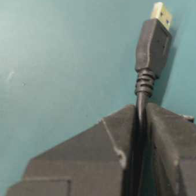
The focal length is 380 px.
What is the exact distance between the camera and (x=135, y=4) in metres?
0.191

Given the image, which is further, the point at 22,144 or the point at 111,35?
the point at 111,35

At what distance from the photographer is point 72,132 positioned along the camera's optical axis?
0.525ft

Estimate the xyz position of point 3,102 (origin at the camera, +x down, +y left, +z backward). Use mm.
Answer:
(2, 41, -167)

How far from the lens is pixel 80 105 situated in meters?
0.165

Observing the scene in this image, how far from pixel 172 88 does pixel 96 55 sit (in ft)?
0.129

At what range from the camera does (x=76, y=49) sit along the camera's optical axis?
0.179m

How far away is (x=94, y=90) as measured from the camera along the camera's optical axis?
16.9 cm

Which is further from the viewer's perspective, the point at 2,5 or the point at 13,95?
the point at 2,5

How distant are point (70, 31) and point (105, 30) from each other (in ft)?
0.056

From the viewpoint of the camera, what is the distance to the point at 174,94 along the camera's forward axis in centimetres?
17.6

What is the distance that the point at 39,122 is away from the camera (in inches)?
6.37

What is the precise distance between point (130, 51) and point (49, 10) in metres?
0.048

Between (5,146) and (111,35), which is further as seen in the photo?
(111,35)

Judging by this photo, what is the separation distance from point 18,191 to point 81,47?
4.60 inches

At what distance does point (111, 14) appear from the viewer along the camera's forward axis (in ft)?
0.619

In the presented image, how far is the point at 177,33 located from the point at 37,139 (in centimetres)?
8.6

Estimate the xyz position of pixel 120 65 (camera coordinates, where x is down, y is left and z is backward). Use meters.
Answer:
(-0.015, -0.011, -0.174)

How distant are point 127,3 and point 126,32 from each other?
0.019m

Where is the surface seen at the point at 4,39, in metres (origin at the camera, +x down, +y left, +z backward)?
(-0.028, 0.044, -0.184)

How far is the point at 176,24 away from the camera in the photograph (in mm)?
187
